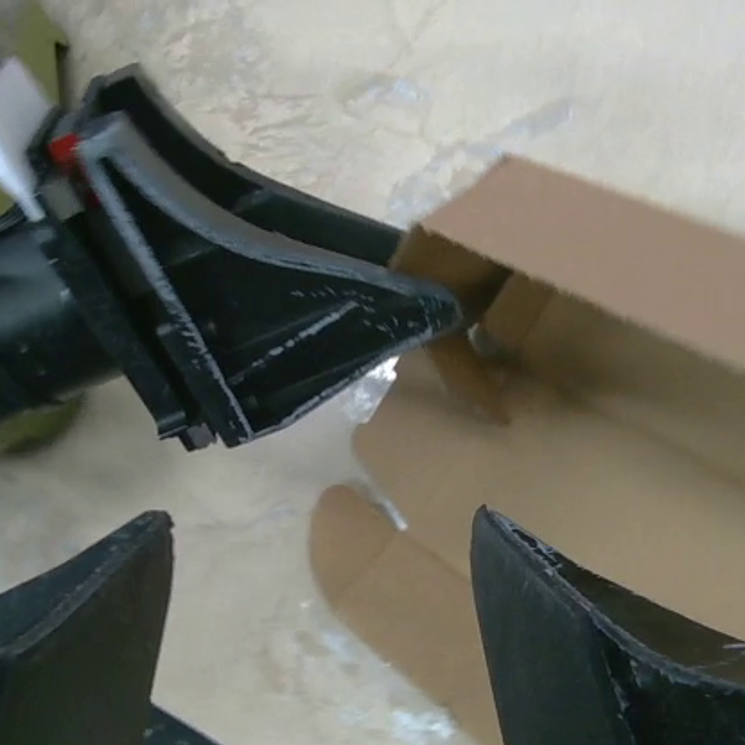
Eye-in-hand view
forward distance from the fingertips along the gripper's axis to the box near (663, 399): 0.106 metres
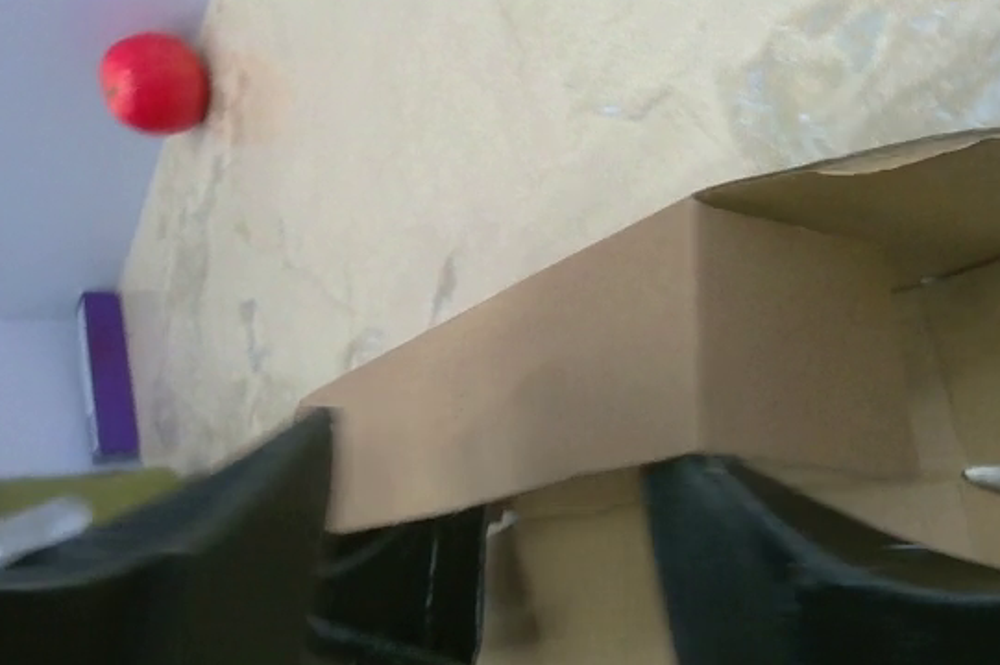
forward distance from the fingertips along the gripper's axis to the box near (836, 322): 0.010 metres
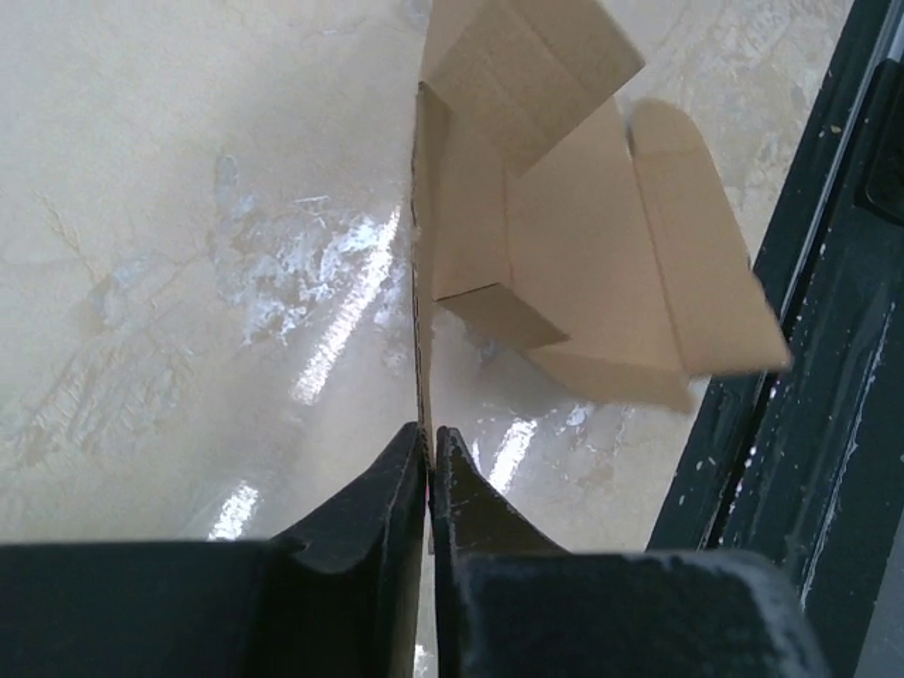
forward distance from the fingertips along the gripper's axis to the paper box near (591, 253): 0.144 metres
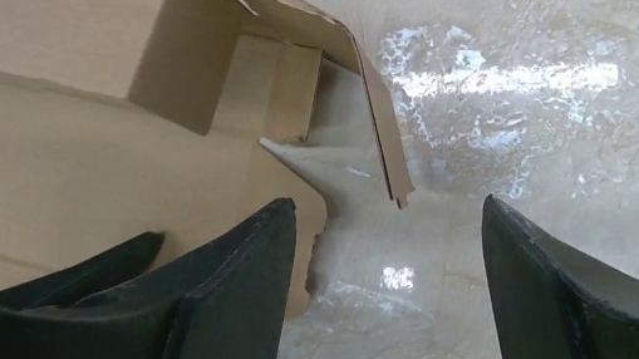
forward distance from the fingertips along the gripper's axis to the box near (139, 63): 0.026 metres
